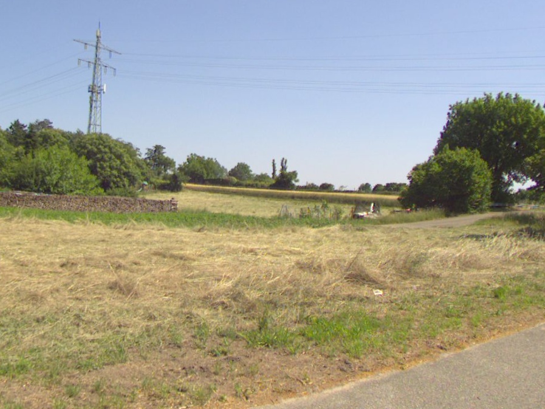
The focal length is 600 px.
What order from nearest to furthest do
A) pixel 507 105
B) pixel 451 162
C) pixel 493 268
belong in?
pixel 493 268, pixel 451 162, pixel 507 105

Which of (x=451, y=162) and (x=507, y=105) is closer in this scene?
(x=451, y=162)

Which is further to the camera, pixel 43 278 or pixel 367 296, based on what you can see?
pixel 43 278

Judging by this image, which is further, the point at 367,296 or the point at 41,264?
the point at 41,264

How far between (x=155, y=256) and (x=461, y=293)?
6304 millimetres

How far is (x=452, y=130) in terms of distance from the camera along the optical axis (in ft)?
229

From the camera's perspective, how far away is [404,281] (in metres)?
9.77

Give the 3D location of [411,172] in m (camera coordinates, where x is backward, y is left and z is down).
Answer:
(-62.12, -13.07, -2.95)

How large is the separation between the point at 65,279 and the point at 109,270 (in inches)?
58.2

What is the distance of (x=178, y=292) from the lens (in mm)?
8718

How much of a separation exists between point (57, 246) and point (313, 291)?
355 inches

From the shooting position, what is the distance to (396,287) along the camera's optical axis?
913cm

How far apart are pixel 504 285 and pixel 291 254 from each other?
5782 mm

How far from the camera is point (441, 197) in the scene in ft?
205

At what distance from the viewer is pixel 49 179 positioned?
5503 cm

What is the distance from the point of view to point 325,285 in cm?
842

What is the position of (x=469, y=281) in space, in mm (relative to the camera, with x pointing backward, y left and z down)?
(-10076, -2968, 1138)

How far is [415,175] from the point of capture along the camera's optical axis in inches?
2415

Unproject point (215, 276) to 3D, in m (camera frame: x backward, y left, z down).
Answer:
(-10.25, 0.99, 1.18)

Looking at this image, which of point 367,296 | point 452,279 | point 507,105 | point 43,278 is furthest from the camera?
point 507,105

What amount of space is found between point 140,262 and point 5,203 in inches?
1462

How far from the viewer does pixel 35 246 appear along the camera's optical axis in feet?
47.4

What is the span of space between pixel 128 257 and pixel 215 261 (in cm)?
190
